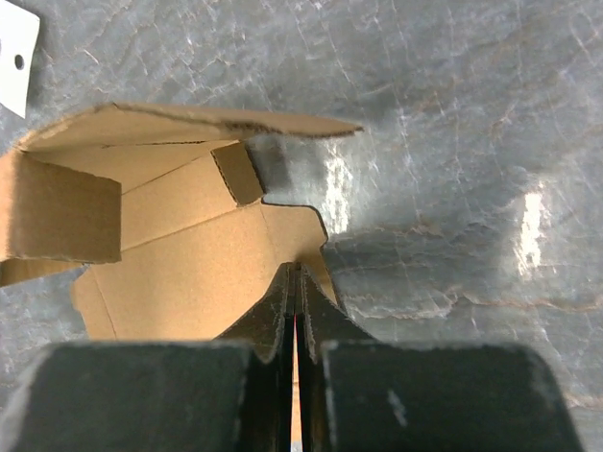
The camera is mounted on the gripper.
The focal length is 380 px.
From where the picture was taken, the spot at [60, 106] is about 19.4 centimetres away.
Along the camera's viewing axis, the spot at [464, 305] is 13.0 centimetres out.
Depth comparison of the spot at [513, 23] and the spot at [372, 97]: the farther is the spot at [372, 97].
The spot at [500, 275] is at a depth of 12.3 centimetres.
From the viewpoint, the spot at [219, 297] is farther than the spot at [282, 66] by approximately 3.7 centimetres.
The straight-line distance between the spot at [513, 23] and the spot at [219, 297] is 15.1 centimetres.
